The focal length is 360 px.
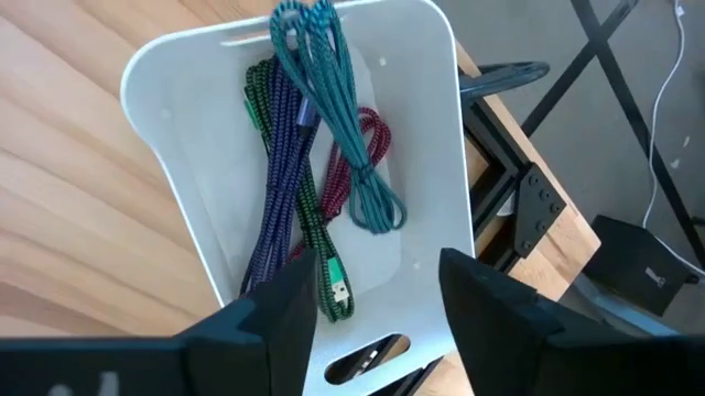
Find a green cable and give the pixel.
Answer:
(312, 219)

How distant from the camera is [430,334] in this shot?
23.5cm

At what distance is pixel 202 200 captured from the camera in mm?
215

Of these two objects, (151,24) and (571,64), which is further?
(571,64)

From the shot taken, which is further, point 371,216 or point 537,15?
point 537,15

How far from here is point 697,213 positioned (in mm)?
2077

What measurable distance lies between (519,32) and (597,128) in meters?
0.634

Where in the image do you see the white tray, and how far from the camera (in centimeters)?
[434, 131], 20.0 centimeters

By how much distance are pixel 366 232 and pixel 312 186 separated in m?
0.069

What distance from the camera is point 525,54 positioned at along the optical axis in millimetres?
1304

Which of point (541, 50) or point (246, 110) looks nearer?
point (246, 110)

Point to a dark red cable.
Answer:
(334,189)

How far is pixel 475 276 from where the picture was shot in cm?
8.5

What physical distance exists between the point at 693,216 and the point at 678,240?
166 millimetres

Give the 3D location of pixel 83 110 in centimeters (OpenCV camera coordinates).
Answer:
(-14.5, -4.9, 19.2)

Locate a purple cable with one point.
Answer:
(275, 238)

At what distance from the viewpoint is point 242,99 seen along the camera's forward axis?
0.212 meters

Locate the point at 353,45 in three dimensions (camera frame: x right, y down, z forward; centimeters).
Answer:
(0.2, -9.6, 22.1)

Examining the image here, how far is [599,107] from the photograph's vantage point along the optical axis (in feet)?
5.027

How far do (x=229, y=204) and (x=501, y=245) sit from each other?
22.7cm

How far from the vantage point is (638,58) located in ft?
5.128
